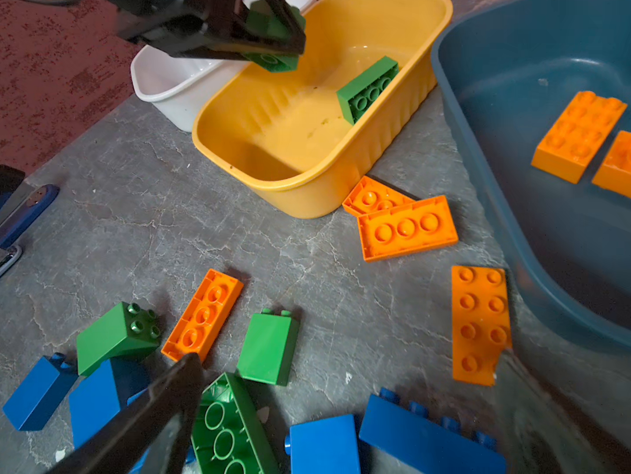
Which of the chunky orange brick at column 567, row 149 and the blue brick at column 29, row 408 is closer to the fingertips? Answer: chunky orange brick
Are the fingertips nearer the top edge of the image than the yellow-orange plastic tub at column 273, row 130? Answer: no
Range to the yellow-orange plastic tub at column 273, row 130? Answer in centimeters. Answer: 33.6
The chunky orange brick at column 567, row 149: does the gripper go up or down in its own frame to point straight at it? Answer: up
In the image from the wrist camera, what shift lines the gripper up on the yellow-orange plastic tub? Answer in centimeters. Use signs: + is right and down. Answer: -7.5, -0.3
